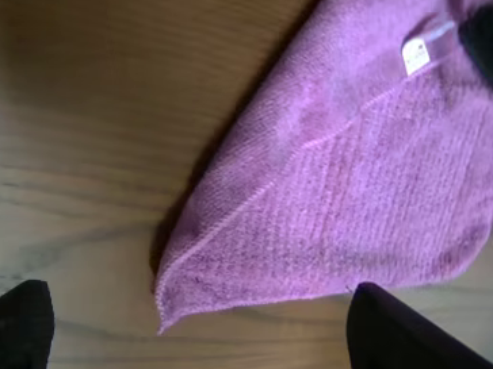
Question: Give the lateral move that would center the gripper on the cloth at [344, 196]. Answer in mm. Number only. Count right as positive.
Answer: +94

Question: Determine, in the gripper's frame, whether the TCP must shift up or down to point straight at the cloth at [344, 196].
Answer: down

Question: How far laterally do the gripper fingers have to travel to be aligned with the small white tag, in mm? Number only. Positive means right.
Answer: +134

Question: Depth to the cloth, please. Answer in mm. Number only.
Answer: 277

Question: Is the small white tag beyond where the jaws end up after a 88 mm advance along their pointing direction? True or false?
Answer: True

